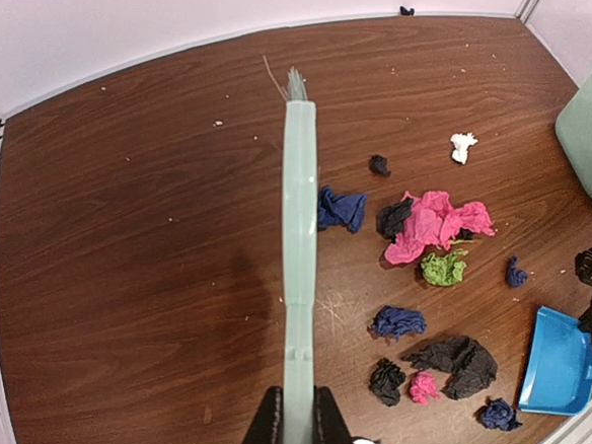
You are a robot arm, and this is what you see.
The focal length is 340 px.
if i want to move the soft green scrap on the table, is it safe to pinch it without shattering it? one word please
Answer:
yes
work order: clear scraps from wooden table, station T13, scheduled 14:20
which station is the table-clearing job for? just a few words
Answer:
station T13
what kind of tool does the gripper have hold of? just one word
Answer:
brush
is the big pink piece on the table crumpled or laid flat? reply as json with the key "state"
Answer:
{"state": "crumpled"}
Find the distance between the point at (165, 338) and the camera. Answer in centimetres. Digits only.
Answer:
31.9
